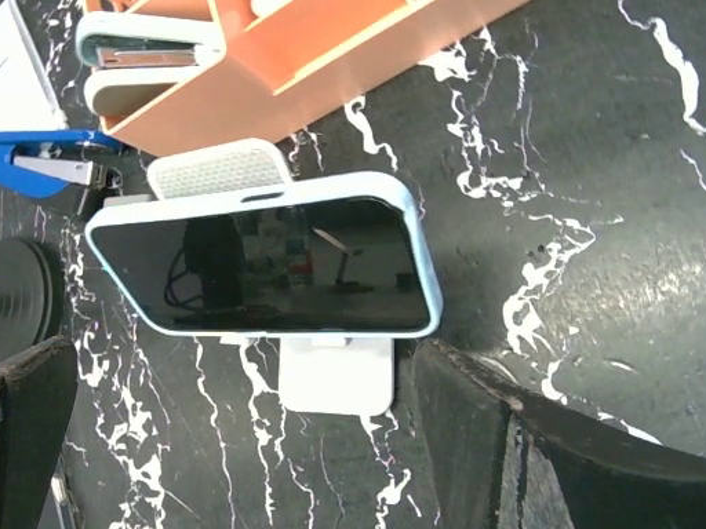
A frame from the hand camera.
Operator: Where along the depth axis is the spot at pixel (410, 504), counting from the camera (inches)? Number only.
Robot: 11.7
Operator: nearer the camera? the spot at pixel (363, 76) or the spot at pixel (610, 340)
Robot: spot at pixel (610, 340)
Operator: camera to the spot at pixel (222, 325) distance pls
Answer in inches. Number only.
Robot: 10.9
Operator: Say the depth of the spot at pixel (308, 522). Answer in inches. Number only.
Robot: 12.5
